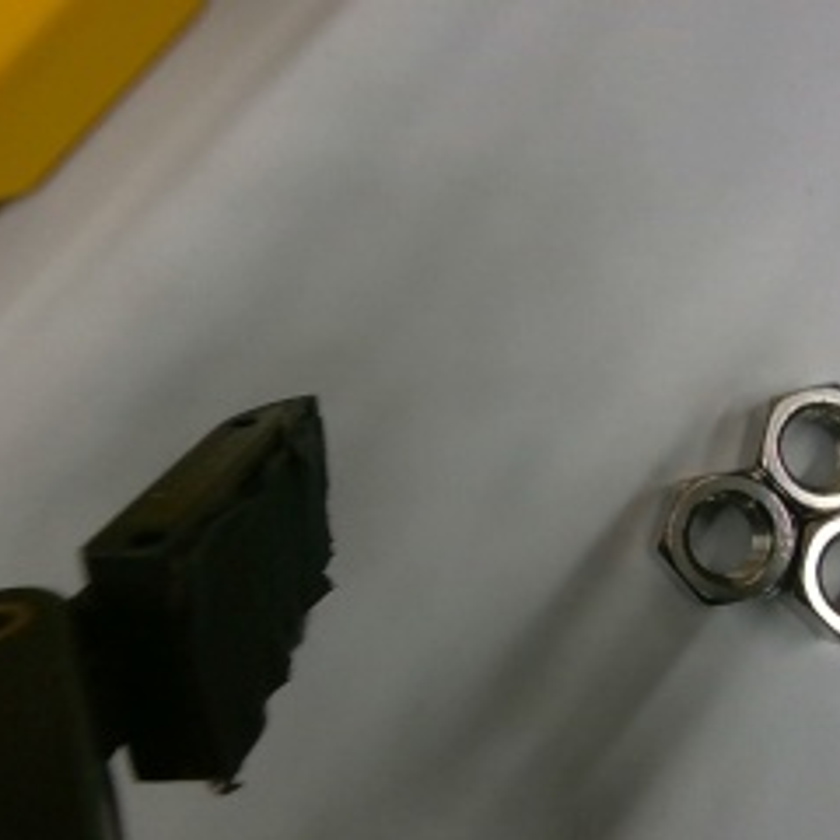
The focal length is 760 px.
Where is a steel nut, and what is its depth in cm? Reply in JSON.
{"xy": [722, 586], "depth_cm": 12.1}
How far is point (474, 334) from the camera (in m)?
0.140
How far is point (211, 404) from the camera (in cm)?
13.8
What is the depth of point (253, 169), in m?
0.144
